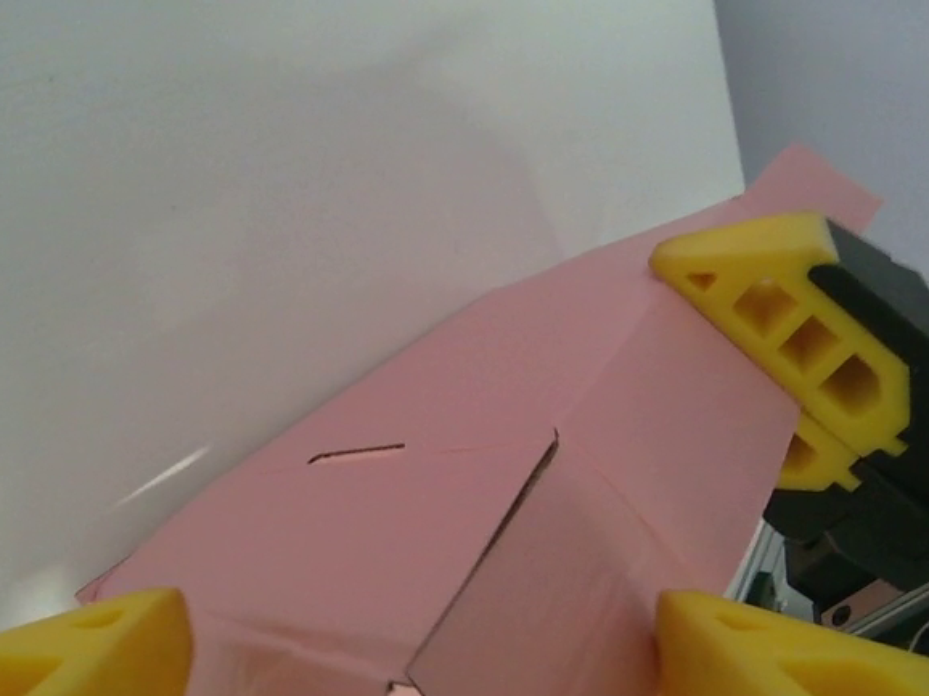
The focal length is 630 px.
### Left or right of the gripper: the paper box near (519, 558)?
It's right for the paper box near (519, 558).

